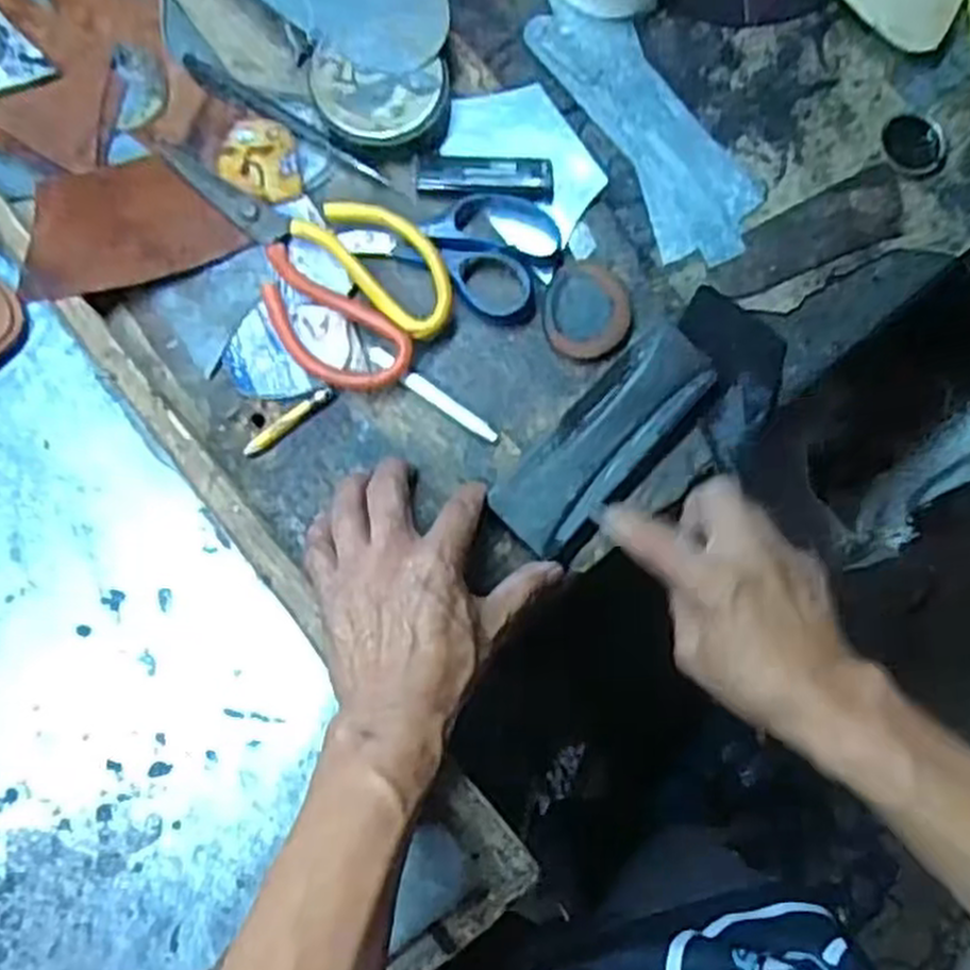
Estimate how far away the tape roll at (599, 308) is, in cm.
49.4
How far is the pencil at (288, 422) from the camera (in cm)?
47.7
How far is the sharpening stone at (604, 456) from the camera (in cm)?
48.6
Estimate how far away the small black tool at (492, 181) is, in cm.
49.3
